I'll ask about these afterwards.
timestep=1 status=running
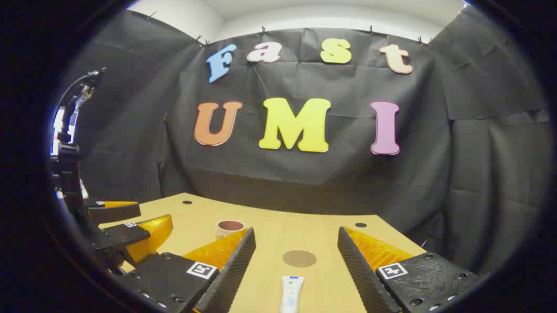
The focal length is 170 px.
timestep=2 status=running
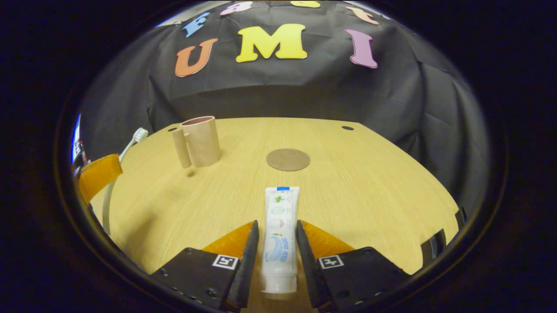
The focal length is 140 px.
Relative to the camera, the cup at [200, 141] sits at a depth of 24 cm.
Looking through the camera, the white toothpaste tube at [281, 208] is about 16 cm away.
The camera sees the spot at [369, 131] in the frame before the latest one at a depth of 71 cm.
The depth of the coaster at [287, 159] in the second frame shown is 29 cm.
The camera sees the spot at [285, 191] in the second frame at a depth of 19 cm.
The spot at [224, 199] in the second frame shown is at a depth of 19 cm.
